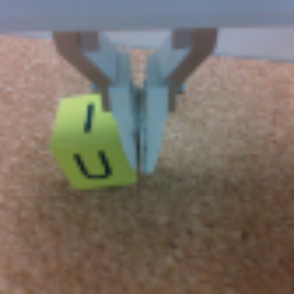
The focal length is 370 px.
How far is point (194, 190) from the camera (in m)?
0.197
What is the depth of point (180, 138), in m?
0.223
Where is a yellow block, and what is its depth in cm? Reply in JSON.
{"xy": [85, 141], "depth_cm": 16.3}
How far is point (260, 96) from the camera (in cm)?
24.9
